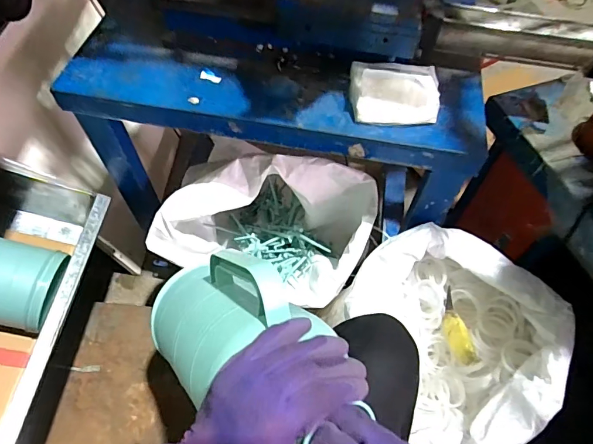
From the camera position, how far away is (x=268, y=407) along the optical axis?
0.27 m

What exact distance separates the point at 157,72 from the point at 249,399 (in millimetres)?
535

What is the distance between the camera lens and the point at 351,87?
612 millimetres

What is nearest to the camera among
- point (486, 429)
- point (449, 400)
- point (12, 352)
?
point (486, 429)

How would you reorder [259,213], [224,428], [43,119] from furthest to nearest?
[259,213] → [43,119] → [224,428]

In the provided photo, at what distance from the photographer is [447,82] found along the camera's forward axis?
634mm

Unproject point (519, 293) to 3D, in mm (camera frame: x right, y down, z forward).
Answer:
(384, 125, 679)

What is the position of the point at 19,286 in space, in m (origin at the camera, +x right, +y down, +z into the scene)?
(-0.483, 0.114, 0.707)

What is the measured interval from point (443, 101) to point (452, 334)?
0.39m

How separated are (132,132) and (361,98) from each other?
0.89 metres

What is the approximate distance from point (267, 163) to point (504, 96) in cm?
44.7

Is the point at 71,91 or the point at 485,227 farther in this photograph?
the point at 485,227

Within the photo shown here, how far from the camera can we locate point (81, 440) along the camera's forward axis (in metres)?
0.83

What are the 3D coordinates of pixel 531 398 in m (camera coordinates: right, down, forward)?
(0.342, 0.256, 0.564)

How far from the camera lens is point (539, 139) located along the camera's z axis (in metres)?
0.70

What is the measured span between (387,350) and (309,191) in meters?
0.38

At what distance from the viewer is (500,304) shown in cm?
72.7

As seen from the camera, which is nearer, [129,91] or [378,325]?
[378,325]

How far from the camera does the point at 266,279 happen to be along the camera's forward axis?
368 millimetres

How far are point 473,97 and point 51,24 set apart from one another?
91.8cm

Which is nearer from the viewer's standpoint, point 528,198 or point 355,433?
point 355,433

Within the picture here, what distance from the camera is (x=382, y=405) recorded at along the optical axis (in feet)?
1.43

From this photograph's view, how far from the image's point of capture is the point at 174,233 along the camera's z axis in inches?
30.54
